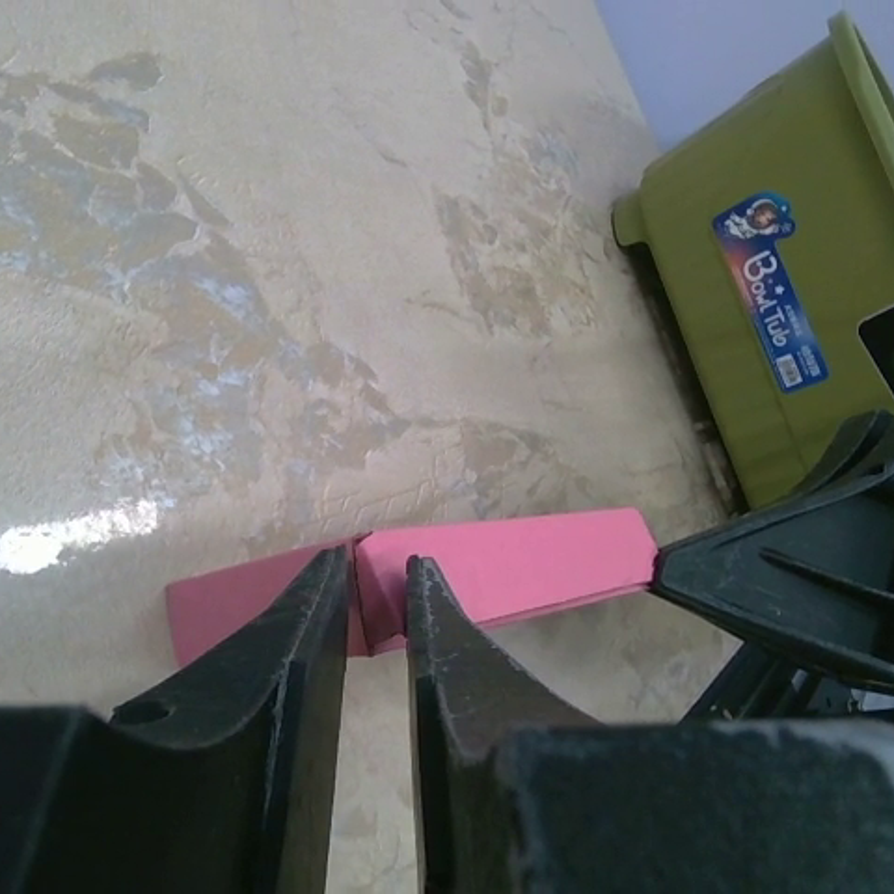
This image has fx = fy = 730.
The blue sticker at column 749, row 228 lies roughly 0.399 meters from the fingertips.
